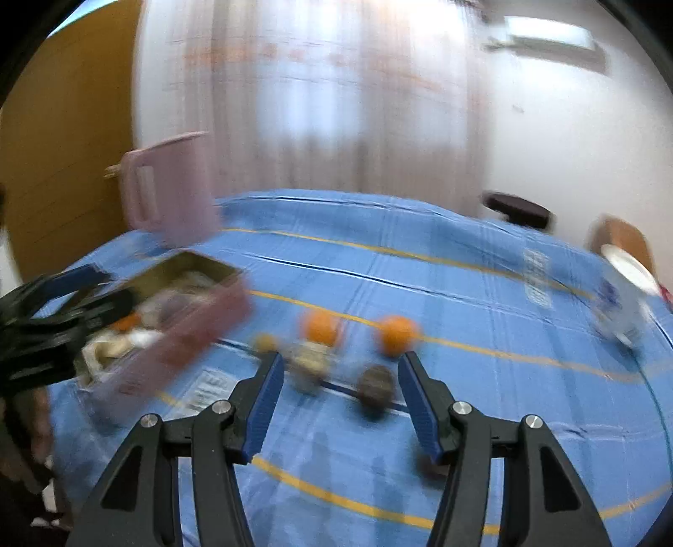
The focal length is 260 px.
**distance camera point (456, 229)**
About 34.3 centimeters.

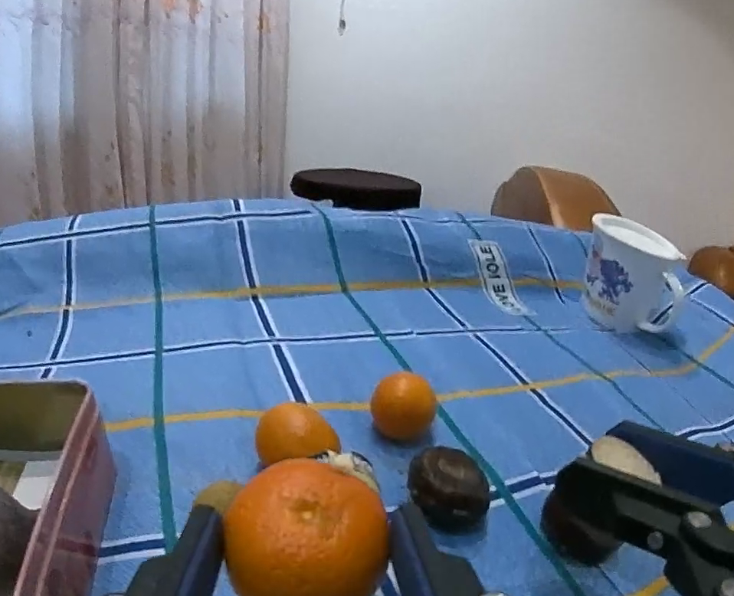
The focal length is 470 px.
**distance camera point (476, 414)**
About 26.4 centimeters.

